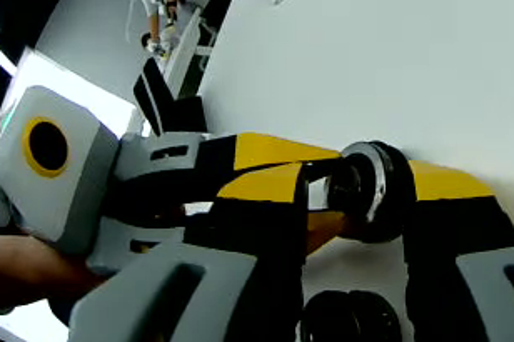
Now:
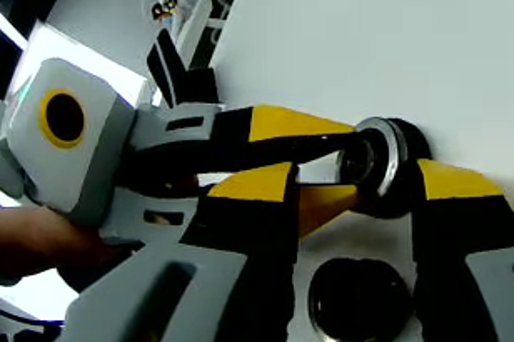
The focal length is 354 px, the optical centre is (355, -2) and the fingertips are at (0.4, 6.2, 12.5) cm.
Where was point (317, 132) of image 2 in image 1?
[303, 158]
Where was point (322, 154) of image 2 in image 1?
[311, 179]
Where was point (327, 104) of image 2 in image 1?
[313, 130]
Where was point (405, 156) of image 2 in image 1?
[392, 179]
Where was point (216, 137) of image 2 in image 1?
[200, 166]
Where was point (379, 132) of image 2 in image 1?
[365, 157]
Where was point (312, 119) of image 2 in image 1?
[298, 145]
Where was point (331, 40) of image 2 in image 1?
[316, 68]
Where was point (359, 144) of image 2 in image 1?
[346, 169]
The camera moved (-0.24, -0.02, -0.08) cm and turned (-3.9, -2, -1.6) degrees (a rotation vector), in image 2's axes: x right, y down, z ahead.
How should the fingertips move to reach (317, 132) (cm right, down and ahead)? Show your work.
Same point in image 1: (303, 158)
Lens distortion: too large to triangulate
Depth by eye ≈ 14.0 cm
Right of the camera ≈ -1.6 cm
Down from the camera ≈ 5.6 cm
From the fingertips = (right, down, depth) − fingertips = (-1.6, 5.6, 14.0) − (0.4, 6.2, 12.5) = (-2.0, -0.6, 1.5) cm
Between the fingers? maybe
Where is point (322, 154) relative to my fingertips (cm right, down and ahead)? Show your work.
Same point in image 1: (311, 179)
Lens distortion: too large to triangulate
Depth by eye ≈ 14.2 cm
Right of the camera ≈ -1.4 cm
Down from the camera ≈ 6.7 cm
From the fingertips = (right, down, depth) − fingertips = (-1.4, 6.7, 14.2) − (0.4, 6.2, 12.5) = (-1.8, 0.5, 1.7) cm
Between the fingers? no
